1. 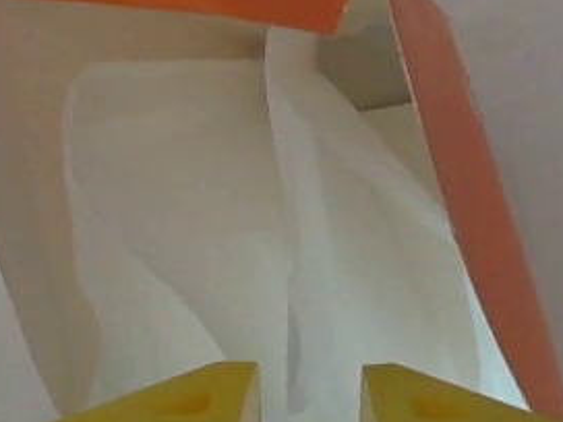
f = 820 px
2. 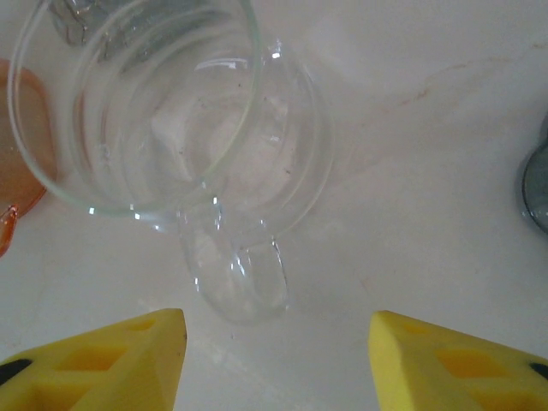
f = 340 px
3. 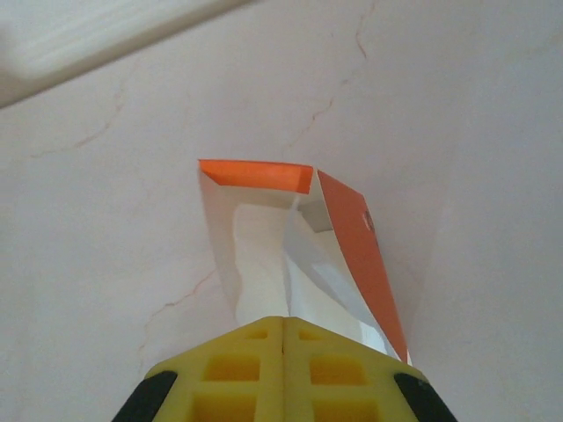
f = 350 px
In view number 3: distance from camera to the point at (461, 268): 0.237 metres
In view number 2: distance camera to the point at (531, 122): 0.152 metres
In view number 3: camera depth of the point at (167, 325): 0.273 metres
